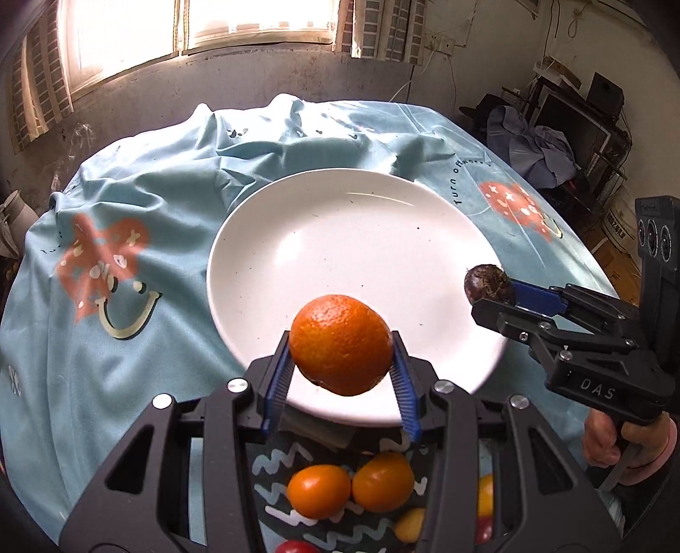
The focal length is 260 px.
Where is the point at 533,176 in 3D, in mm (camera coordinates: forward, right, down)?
(743, 732, -354)

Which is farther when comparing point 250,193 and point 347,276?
point 250,193

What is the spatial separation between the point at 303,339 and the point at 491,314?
0.362 feet

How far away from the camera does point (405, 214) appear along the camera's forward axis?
0.916 ft

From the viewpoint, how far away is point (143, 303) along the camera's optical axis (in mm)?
182

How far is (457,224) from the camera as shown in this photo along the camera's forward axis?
257 millimetres

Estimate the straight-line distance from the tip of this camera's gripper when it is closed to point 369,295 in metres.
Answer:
0.087

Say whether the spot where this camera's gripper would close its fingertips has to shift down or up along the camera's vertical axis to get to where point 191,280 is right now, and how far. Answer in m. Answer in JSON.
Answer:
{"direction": "up", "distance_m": 0.026}

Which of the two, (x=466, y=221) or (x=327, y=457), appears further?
(x=466, y=221)

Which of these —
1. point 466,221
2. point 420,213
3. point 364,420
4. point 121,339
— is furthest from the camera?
point 420,213

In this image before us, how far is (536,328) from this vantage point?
0.352 ft

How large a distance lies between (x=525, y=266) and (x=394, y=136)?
26.7 cm

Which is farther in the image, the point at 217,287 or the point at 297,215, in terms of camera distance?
the point at 297,215

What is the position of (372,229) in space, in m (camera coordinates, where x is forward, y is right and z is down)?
(0.262, 0.033, -0.040)

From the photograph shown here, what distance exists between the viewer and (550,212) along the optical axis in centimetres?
35.6

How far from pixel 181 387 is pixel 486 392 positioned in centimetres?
23.1

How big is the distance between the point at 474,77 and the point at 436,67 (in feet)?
0.805

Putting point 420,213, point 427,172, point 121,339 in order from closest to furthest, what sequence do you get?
point 121,339
point 420,213
point 427,172

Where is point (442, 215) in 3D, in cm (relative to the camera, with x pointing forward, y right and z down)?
(26.6, 11.1, -5.9)

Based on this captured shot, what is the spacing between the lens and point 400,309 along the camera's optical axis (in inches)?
8.20

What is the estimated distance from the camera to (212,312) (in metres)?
0.153

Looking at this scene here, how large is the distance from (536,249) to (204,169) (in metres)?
0.421

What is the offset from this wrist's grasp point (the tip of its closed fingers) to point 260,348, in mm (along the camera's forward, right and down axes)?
(29, -52, 17)

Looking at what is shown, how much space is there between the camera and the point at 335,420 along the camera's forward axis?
0.125 m

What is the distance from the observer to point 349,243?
0.246 meters

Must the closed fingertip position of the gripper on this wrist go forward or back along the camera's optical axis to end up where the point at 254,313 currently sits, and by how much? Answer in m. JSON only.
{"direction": "forward", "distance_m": 0.055}

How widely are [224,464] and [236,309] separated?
0.141 m
